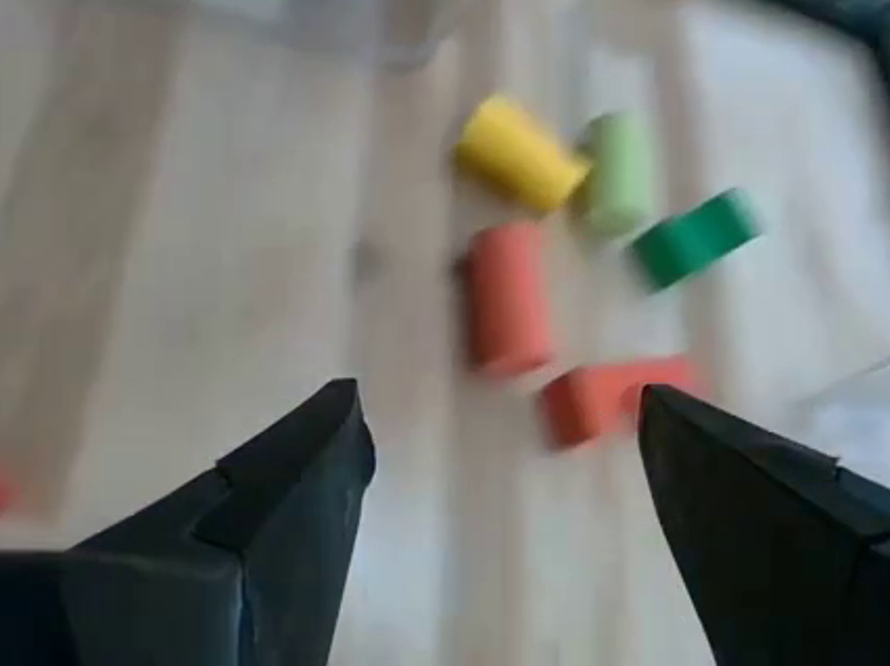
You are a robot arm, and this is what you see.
(1) Suppose the orange block at (594, 393) gets flicked horizontally so it leaves the picture as soon as possible. Does it go right or left?
Solution: Right.
(2) If y increases upward from the bottom of the image, is the y of the orange block at (594, 393) minus the y of the green cylinder at (617, 147) negative or positive?
Solution: Negative.
(3) After a quarter turn to the left, which edge would the orange block at (594, 393) be closer to, the top or bottom?
Solution: Top.
